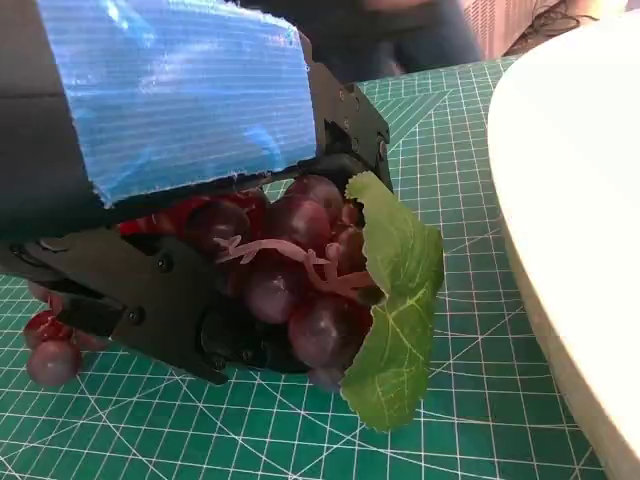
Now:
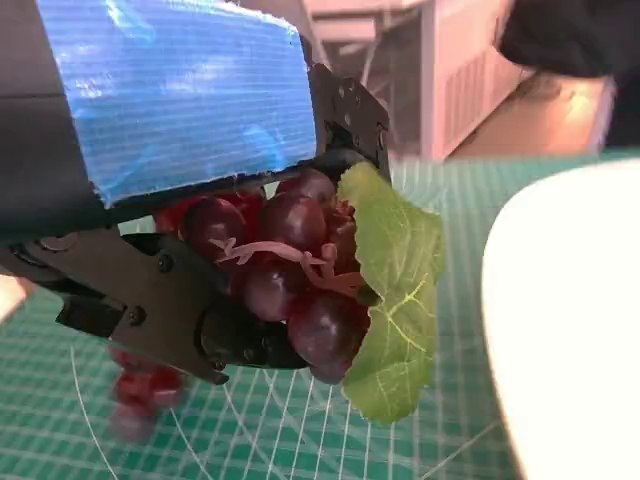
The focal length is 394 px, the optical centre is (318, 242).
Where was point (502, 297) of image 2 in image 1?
[514, 148]
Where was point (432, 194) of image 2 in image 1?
[433, 101]
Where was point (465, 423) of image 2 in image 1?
[478, 316]
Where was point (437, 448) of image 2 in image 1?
[446, 344]
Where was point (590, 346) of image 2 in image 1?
[627, 223]
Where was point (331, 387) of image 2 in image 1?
hidden
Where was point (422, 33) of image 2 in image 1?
out of view
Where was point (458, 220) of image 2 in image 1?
[464, 121]
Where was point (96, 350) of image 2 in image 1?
hidden
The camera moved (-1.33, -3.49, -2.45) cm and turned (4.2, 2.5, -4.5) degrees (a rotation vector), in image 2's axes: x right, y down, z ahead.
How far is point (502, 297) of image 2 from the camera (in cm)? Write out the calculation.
Same point in image 1: (514, 148)
Lens distortion: small
Without the rotation = (514, 148) rotated by (-4.2, -2.5, 4.5) degrees = (496, 194)
Shift in y = 194 - 297 = -103 px
Pixels from centre = 194 - 242 = -48 px
Depth = (focal length × move down - pixels from centre × move ahead) / shift = (394 × (-3.49) - (-48) × (-2.45)) / (-103) = (-1375.06 - 117.6) / (-103) = -1492.66 / (-103) = 14.5 cm
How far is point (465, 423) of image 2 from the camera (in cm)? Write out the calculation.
Same point in image 1: (478, 316)
Lens distortion: small
Without the rotation = (478, 316) rotated by (-4.2, -2.5, 4.5) degrees = (454, 357)
Shift in y = 357 - 423 = -66 px
Pixels from centre = 357 - 242 = 115 px
Depth = (focal length × move down - pixels from centre × move ahead) / shift = (394 × (-3.49) - 115 × (-2.45)) / (-66) = (-1375.06 - (-281.75)) / (-66) = -1093.31 / (-66) = 16.6 cm
